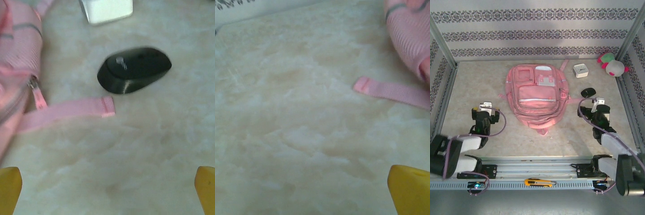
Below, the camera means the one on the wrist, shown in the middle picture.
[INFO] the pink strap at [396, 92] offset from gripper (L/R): Right by 4.3 in.
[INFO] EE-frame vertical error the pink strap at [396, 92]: Up by 0.1 in.
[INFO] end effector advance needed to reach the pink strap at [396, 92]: 4.6 in.
